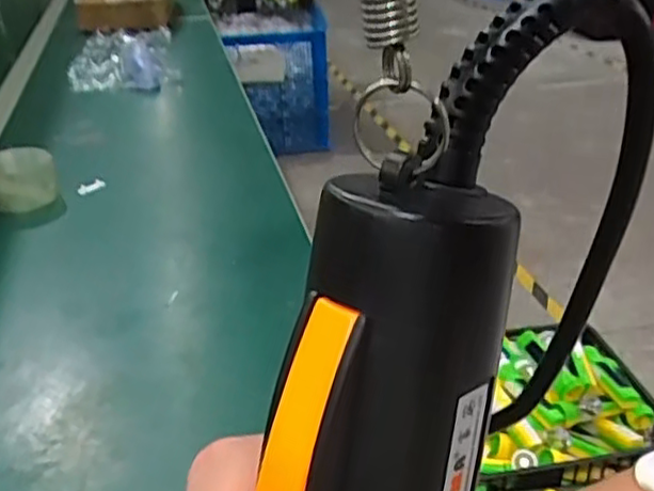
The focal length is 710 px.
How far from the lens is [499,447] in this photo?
130.7 centimetres

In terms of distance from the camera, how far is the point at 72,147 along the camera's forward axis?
1.10m

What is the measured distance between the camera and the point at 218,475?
146mm

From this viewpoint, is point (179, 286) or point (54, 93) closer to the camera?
point (179, 286)

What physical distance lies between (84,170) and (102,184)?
0.12 m

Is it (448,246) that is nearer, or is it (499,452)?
(448,246)

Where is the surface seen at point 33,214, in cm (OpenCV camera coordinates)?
(-36.1, -3.9, 88.4)

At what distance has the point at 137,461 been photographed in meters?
0.52

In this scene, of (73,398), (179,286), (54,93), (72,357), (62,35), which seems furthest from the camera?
(62,35)

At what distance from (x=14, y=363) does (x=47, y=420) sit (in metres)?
0.10

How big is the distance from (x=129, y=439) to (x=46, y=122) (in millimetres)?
769

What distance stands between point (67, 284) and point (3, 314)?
0.09 metres

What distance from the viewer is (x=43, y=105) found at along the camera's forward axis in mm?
1201

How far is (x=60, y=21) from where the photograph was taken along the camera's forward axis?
5.955ft

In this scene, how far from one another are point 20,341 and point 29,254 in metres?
0.17

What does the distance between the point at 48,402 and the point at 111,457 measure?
0.09m

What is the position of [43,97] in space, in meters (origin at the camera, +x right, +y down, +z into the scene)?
(-0.485, -0.253, 1.229)

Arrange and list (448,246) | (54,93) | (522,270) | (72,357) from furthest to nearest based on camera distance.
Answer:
(522,270) → (54,93) → (72,357) → (448,246)

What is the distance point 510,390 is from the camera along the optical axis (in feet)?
4.49

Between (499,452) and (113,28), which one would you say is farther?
(113,28)

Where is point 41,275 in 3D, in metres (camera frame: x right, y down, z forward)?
(-0.306, 0.033, 0.768)

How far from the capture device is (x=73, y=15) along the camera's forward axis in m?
1.89

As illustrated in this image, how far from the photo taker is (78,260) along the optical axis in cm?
82.7
